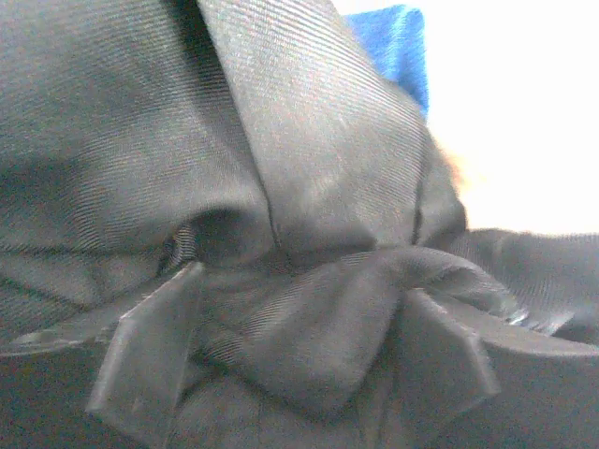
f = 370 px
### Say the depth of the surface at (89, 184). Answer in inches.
4 in

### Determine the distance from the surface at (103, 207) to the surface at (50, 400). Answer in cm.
5 cm

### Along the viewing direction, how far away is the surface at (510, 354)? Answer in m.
0.06 m

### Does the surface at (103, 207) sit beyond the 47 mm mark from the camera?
Yes

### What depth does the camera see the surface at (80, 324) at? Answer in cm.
8 cm

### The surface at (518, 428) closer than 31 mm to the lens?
No

